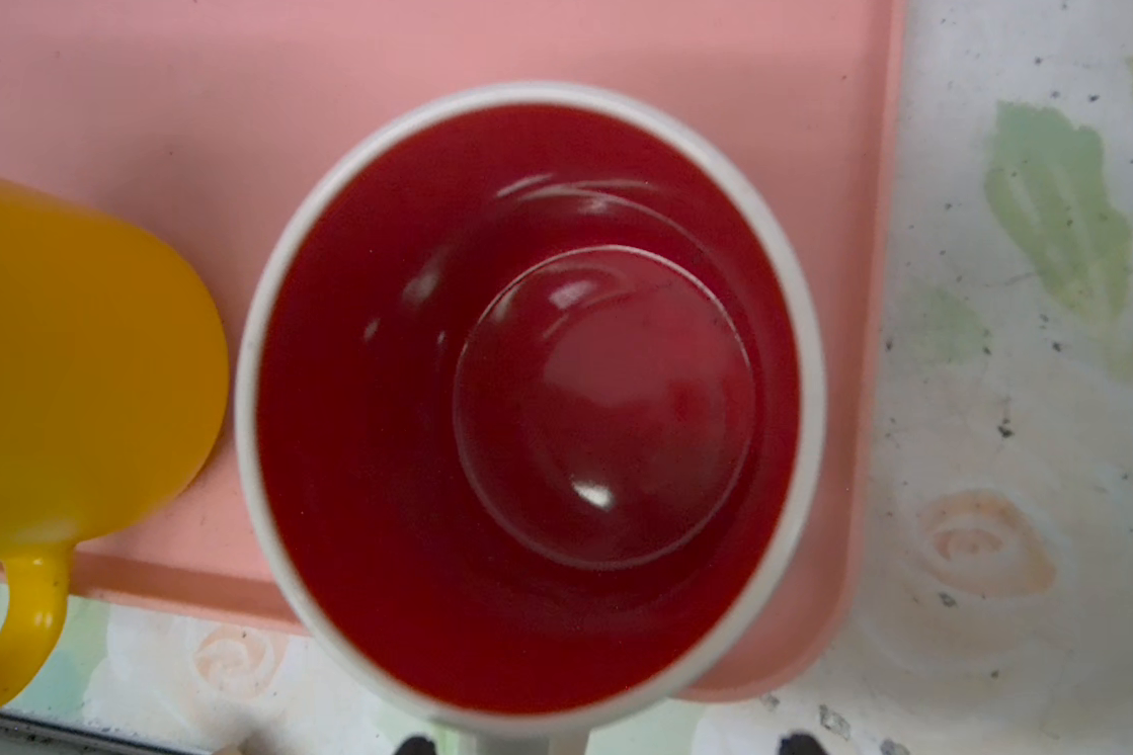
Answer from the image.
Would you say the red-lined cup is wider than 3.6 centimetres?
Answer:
Yep
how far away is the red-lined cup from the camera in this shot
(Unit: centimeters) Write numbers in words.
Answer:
Seventeen centimetres
